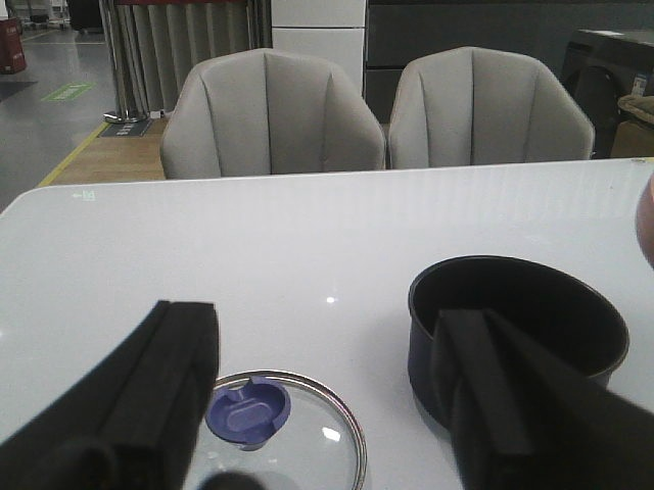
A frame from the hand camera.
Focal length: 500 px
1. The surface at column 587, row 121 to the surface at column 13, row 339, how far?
1.156m.
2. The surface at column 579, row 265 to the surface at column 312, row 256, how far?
0.344m.
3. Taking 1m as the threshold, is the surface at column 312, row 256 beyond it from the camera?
No.
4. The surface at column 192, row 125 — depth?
1.058m.
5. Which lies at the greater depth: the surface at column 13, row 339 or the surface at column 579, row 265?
The surface at column 579, row 265.
